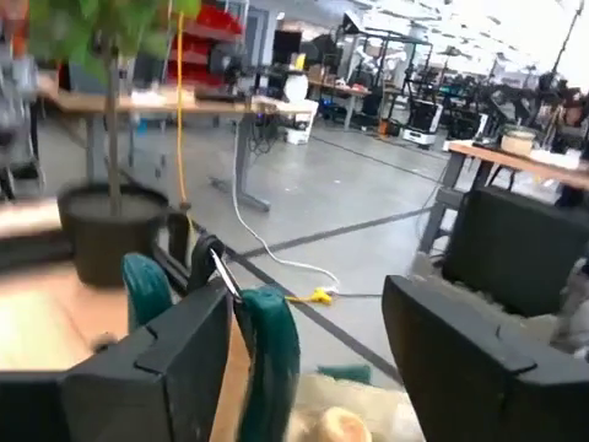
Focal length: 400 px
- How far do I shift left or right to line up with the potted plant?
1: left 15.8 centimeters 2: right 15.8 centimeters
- 1: left 15.8 centimeters
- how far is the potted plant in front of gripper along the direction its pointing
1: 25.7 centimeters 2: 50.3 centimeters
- 1: 25.7 centimeters
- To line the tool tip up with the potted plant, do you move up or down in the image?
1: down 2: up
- 2: up
